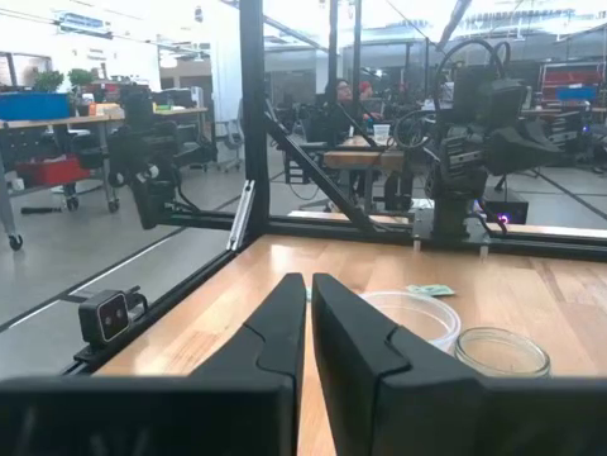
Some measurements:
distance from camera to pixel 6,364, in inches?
67.4 inches
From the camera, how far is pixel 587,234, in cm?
75.3 centimeters
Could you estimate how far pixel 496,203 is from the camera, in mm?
2622 millimeters
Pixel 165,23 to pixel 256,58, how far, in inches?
206.0 inches
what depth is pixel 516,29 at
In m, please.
4.396 meters
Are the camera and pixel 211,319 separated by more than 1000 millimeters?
no
